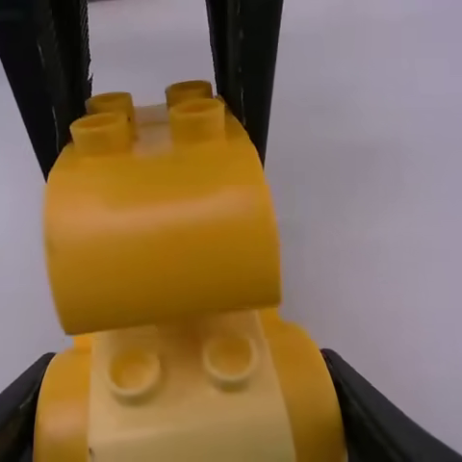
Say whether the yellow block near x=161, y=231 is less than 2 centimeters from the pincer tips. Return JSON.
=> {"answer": false}
